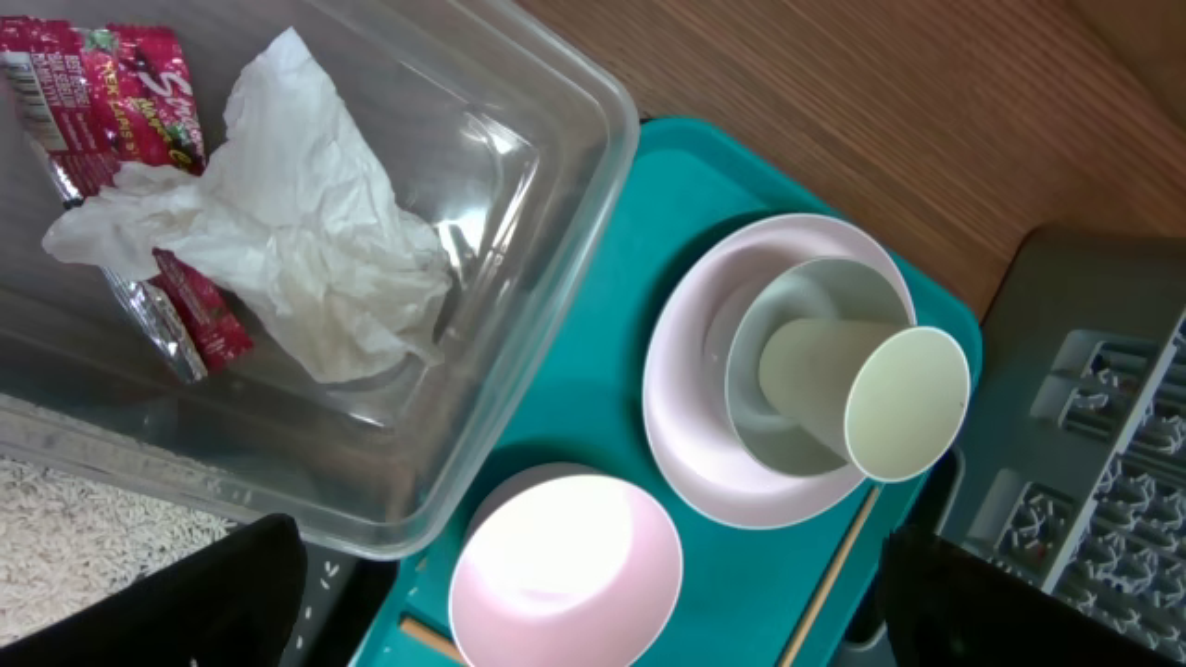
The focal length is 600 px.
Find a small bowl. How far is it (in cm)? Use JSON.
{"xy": [569, 564], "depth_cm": 33.6}
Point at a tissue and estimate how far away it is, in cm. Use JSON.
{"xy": [286, 223], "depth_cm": 24.0}
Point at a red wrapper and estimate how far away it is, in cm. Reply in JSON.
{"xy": [100, 80], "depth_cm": 21.6}
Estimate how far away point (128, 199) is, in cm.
21.3
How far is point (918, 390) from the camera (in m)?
0.295
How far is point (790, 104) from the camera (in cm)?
34.4
